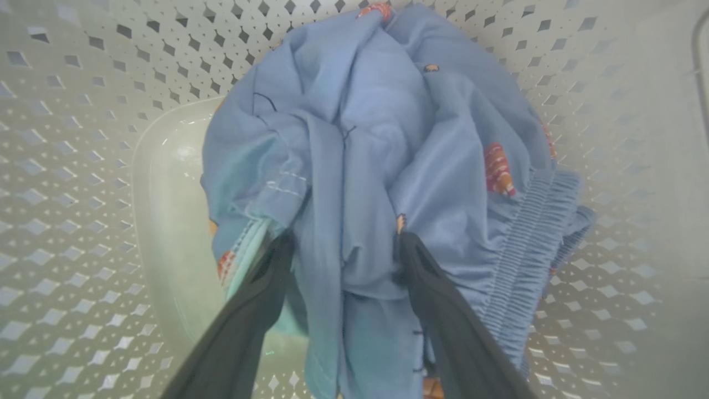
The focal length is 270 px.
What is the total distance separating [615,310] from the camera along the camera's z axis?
130 mm

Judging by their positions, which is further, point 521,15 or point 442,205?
point 521,15

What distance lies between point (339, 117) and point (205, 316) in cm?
14.8

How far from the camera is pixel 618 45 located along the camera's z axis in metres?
0.116

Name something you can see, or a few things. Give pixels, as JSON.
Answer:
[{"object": "cream perforated plastic basket", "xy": [83, 83]}]

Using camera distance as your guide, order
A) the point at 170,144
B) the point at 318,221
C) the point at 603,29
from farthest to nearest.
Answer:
the point at 170,144, the point at 603,29, the point at 318,221

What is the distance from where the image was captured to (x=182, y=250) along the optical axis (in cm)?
16.4

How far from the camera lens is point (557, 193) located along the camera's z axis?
3.60 inches

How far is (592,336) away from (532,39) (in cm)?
15.9

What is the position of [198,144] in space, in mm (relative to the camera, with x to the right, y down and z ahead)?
(-98, -30, 169)

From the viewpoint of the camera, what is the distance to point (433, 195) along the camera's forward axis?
0.291 feet

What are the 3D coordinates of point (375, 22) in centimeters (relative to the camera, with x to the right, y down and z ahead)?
(0.9, -7.0, 11.2)

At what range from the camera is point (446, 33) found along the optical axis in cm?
12.4

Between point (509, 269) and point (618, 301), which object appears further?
point (618, 301)

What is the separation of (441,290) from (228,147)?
8.0cm

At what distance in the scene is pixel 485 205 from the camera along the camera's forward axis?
8.9 cm

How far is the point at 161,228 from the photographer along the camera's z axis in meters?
0.161

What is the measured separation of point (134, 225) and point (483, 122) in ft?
0.612
